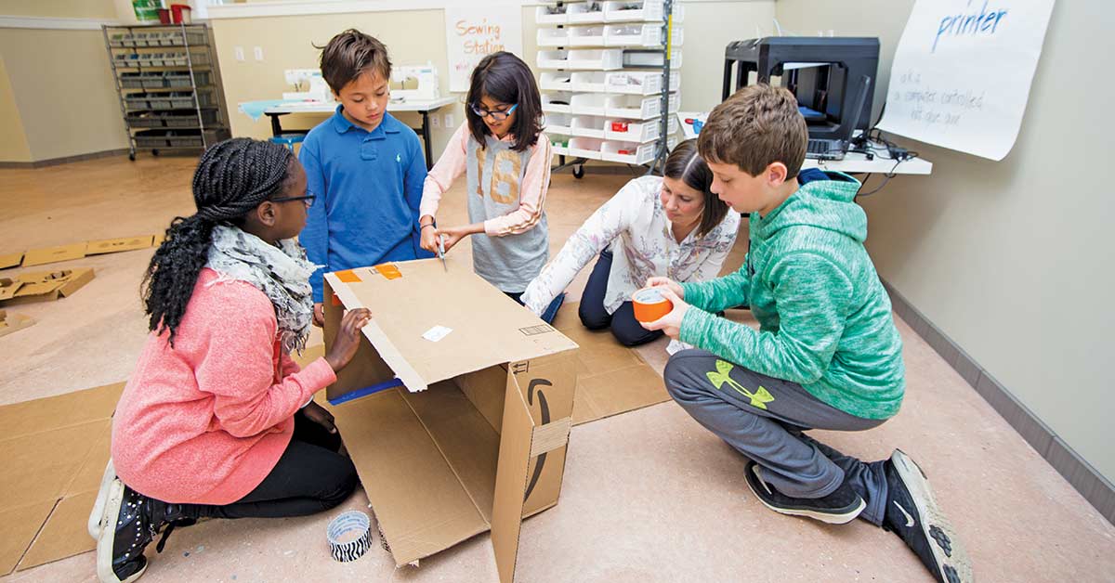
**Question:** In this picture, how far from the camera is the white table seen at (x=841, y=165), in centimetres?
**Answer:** 259.6 cm

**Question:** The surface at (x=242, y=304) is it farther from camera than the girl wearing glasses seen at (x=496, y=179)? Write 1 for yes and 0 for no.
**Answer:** 0

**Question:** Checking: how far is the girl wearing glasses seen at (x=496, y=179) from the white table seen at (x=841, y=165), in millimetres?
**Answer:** 1258 mm

